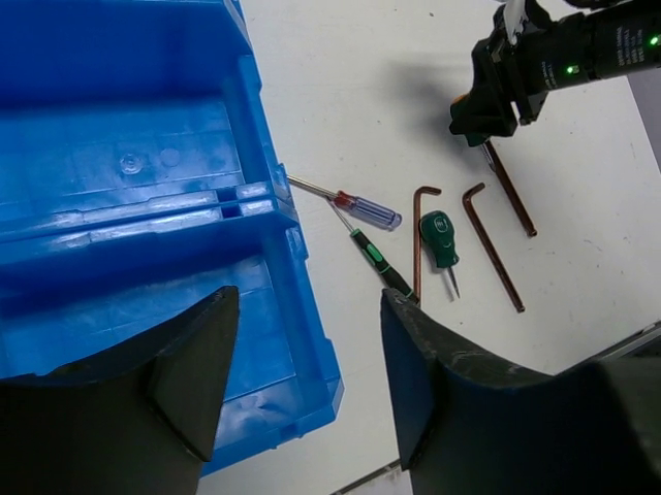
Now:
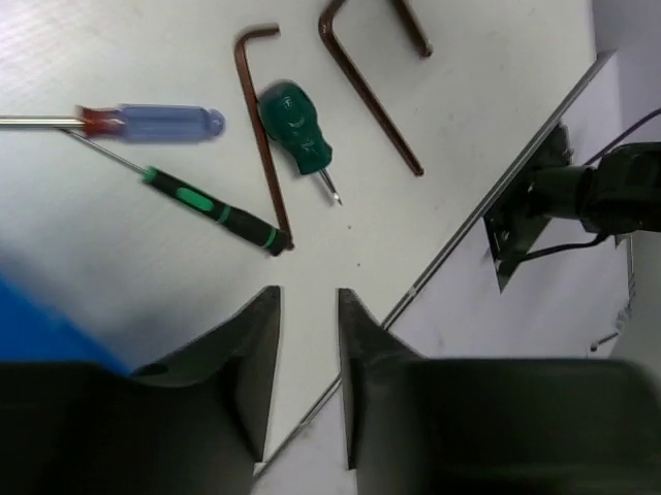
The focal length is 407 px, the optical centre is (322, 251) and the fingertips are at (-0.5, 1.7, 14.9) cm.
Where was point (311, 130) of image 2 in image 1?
[449, 238]
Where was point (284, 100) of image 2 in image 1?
[437, 217]
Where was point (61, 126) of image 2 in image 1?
[328, 195]
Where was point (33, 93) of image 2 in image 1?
[323, 180]
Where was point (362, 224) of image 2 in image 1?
[470, 326]
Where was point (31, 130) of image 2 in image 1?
[316, 194]
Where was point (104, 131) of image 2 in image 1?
[345, 204]
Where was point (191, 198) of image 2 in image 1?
[372, 251]
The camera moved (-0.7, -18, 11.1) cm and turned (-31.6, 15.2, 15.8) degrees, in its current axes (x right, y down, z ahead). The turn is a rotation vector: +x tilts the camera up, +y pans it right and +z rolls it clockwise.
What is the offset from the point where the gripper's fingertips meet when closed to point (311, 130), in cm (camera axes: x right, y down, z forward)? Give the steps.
Same point in image 1: (449, 238)
Lens distortion: small
Corrected for the turn = (449, 238) rotated by (31.6, -15.2, -15.8) degrees = (305, -36)
Parallax in y = -36 - 130 = -166 px
Pixels from centre = -36 - 251 = -287 px
Depth = (focal length · move down - pixels from centre · move ahead) / parallax = (407 · (-18) - (-287) · 11.1) / (-166) = (-7326 - (-3185.7)) / (-166) = -4140.3 / (-166) = 24.9 cm
Right of the camera = (x - centre x) · depth / focal length = (311 - 322) · 24.9 / 407 = -0.7 cm
Down from the camera = (y - centre y) · depth / focal length = (130 - 251) · 24.9 / 407 = -7.4 cm
From the fingertips = (right, down, depth) - fingertips = (-0.7, -7.4, 24.9) - (-0.5, 1.7, 14.9) = (-0.2, -9.1, 10.0) cm
Is that point where the fingertips would close? no
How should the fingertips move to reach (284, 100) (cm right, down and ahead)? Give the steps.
Same point in image 1: (437, 217)
Lens distortion: small
Corrected for the turn = (437, 217) rotated by (31.6, -15.2, -15.8) degrees = (286, -64)
Parallax in y = -64 - 100 = -164 px
Pixels from centre = -64 - 251 = -315 px
Depth = (focal length · move down - pixels from centre · move ahead) / parallax = (407 · (-18) - (-315) · 11.1) / (-164) = (-7326 - (-3496.5)) / (-164) = -3829.5 / (-164) = 23.4 cm
Right of the camera = (x - centre x) · depth / focal length = (284 - 322) · 23.4 / 407 = -2.2 cm
Down from the camera = (y - centre y) · depth / focal length = (100 - 251) · 23.4 / 407 = -8.7 cm
From the fingertips = (right, down, depth) - fingertips = (-2.2, -8.7, 23.4) - (-0.5, 1.7, 14.9) = (-1.7, -10.4, 8.5) cm
Is that point where the fingertips would close? no
